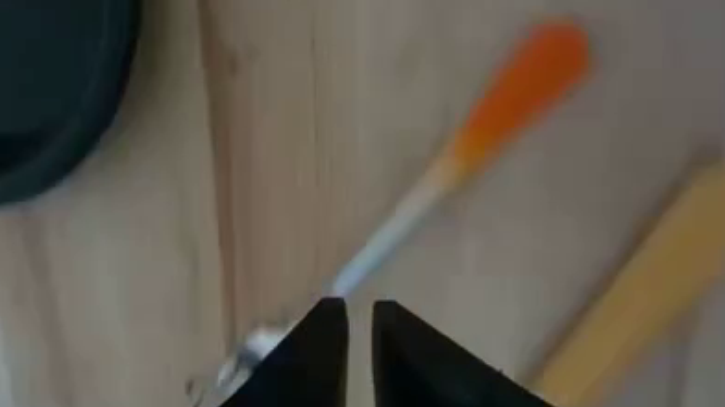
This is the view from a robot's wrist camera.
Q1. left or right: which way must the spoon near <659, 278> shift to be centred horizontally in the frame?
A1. left

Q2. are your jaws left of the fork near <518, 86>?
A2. yes

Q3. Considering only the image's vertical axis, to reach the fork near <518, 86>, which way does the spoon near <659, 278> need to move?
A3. up

